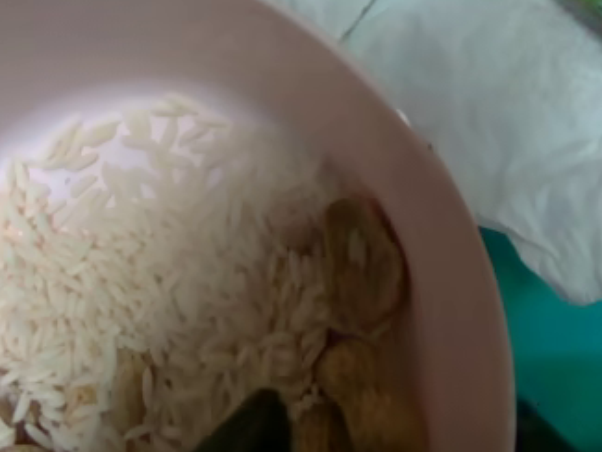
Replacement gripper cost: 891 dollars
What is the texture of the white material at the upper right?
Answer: Thin, creased and wrinkled
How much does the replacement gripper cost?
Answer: 891 dollars
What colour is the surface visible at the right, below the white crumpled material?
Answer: It is teal.
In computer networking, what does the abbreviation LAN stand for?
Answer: Local area network
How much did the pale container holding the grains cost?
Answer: Can't tell from the photo.
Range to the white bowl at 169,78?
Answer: About 10.7 cm.
